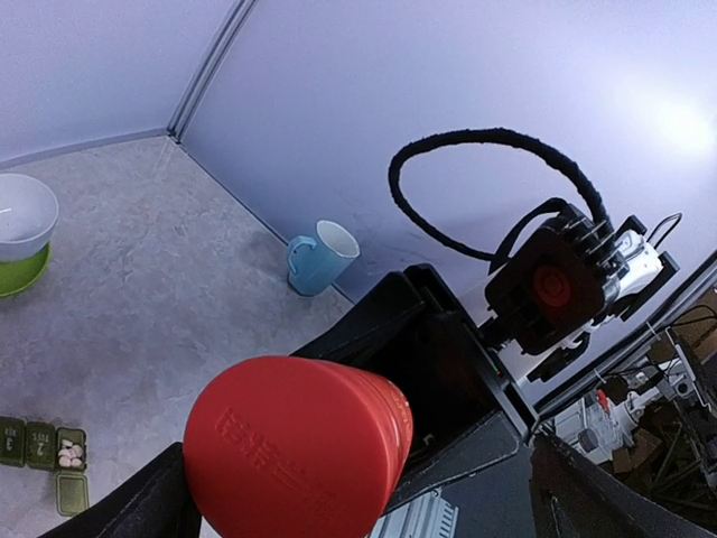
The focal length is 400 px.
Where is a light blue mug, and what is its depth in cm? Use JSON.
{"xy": [322, 256], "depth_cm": 59.2}
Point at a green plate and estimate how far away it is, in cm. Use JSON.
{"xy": [17, 275], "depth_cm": 33.1}
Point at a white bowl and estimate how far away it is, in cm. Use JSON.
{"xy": [20, 213], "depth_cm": 34.7}
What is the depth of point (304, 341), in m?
0.581
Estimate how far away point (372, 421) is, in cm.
7.6
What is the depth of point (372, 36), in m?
0.617
